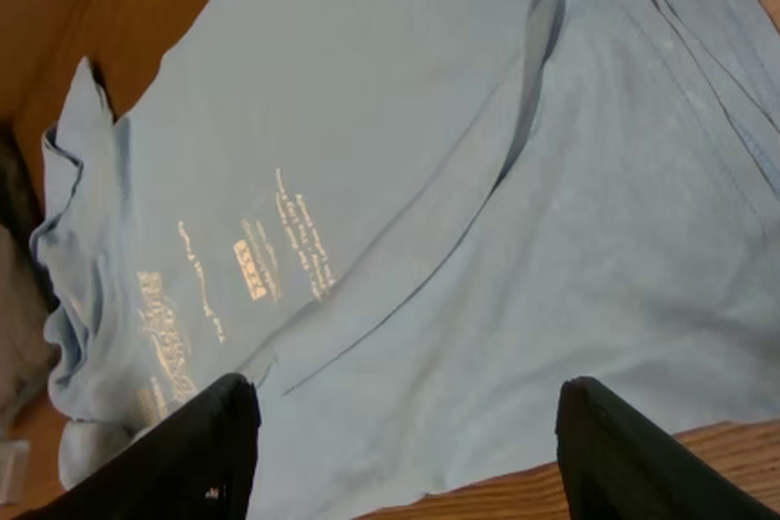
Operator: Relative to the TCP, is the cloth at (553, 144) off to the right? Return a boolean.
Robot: true
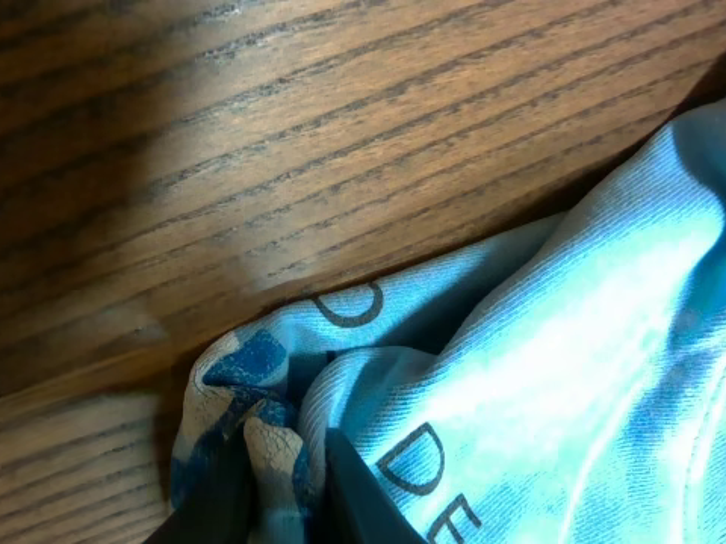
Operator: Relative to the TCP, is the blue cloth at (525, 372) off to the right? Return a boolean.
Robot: true
